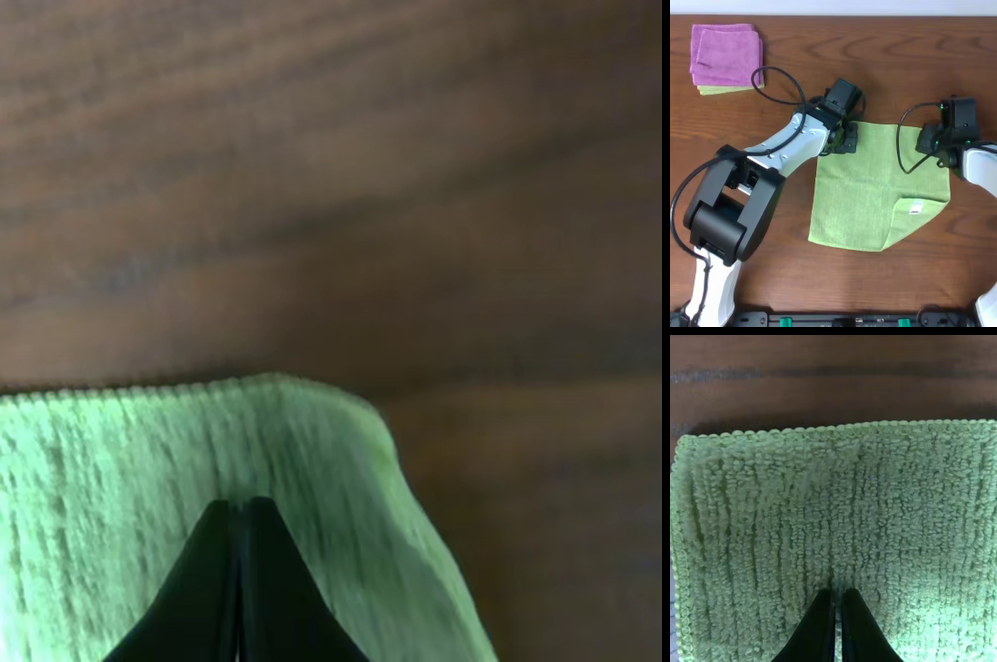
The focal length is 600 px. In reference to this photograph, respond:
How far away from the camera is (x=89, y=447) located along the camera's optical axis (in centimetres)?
10.1

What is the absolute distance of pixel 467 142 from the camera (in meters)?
0.104

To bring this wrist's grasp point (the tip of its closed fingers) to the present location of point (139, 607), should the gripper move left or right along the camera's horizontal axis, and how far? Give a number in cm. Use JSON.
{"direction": "left", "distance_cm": 1.8}

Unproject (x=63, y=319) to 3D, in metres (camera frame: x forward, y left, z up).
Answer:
(0.104, 0.049, 0.002)

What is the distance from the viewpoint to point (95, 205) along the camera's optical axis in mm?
105

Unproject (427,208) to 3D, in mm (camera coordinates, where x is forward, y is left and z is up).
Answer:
(103, -16, 20)

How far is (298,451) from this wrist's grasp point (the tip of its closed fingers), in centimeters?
1.8

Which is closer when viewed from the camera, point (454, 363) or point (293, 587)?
point (293, 587)

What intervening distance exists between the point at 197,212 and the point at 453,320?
0.048 metres

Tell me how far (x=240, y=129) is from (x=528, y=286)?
0.056 metres

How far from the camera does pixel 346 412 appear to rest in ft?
0.329

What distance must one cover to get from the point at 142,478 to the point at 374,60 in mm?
83

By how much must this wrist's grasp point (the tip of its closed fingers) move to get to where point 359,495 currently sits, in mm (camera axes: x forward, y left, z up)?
(5, -19, 8)

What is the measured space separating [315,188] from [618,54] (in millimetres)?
53

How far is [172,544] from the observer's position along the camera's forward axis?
0.100 metres

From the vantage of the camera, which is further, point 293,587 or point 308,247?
point 308,247

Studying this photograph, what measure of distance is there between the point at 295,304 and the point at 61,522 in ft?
0.187

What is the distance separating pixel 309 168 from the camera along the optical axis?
4.11 inches

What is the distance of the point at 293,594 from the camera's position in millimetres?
64

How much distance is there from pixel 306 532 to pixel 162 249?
5.5cm

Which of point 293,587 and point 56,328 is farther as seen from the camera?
point 56,328

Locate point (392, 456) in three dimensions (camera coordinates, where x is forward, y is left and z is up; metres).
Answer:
(0.100, -0.010, -0.020)

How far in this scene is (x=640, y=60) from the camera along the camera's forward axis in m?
0.104

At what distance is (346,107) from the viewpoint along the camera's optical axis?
10.5 cm
